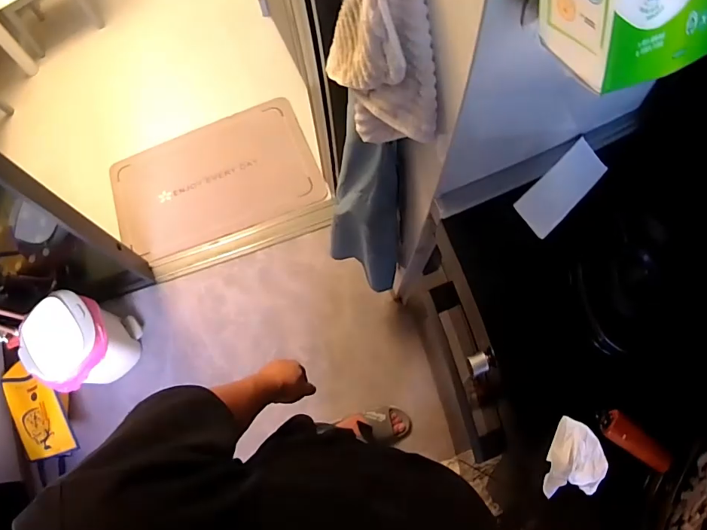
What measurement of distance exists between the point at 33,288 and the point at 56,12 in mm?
1681

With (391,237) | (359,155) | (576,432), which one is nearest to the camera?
(576,432)

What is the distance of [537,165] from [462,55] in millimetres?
379

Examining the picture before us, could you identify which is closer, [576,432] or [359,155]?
[576,432]

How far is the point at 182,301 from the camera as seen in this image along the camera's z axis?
1.484 metres

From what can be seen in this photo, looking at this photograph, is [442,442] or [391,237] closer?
[391,237]

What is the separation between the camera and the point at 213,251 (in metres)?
1.555

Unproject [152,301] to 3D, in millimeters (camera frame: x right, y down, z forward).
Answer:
(-681, 137, 1488)

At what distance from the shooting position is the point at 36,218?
4.266 feet

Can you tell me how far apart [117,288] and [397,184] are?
43.59 inches

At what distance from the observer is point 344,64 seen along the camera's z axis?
0.601 m

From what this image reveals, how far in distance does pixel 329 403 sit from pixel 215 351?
417 mm

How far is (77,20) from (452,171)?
7.411 feet

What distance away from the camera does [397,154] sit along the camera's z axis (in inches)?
32.14

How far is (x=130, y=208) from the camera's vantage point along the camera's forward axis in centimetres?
157.8

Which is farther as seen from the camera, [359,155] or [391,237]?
[391,237]

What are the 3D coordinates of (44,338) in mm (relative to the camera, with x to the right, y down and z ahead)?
(-852, 236, 1092)

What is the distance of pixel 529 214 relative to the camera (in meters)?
0.732

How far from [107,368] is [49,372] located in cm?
30.2

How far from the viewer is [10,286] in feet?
4.390

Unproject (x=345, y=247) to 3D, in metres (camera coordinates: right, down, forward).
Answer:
(-0.020, -0.043, 1.127)

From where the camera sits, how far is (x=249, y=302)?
1.503 meters

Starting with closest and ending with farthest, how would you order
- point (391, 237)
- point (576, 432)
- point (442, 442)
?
point (576, 432) < point (391, 237) < point (442, 442)
